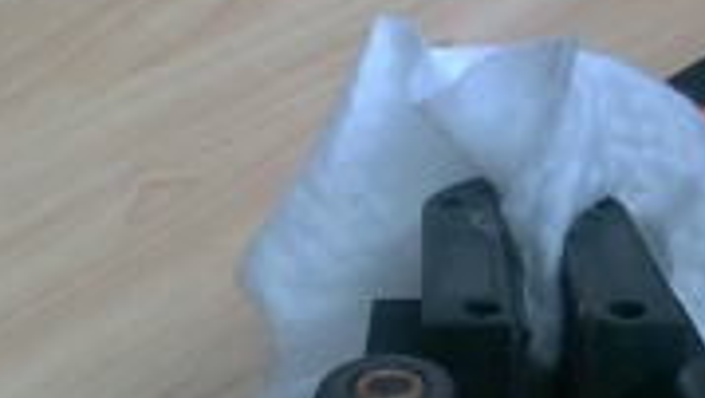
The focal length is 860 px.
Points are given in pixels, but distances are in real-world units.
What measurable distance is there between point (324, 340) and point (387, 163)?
2.2 centimetres

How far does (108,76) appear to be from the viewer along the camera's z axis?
10.79 inches

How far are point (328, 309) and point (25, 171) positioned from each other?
177 millimetres

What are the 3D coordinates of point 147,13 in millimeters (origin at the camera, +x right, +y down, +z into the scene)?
(-66, -61, 291)

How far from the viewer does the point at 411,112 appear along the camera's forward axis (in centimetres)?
9.9

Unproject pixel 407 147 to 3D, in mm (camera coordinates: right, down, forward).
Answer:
(7, -6, 99)

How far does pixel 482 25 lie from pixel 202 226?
0.11 meters

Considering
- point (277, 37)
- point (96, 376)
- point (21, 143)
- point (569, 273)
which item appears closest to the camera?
point (569, 273)

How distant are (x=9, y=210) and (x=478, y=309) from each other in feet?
0.65

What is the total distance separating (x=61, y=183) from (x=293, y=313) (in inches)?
6.49

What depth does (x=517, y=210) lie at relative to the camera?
0.09m

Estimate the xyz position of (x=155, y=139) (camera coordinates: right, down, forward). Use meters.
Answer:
(-0.056, -0.017, 0.257)

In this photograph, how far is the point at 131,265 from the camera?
9.05 inches

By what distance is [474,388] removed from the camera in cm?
7.5

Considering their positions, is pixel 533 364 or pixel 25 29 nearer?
pixel 533 364

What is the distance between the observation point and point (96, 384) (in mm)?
210

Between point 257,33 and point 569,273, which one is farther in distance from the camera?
point 257,33

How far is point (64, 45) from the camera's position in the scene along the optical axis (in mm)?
284

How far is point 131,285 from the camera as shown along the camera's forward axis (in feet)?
0.74

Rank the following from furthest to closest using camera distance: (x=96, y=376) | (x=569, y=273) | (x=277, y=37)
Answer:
(x=277, y=37) > (x=96, y=376) > (x=569, y=273)

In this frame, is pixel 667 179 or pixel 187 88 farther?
pixel 187 88

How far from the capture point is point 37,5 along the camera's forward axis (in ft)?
0.97
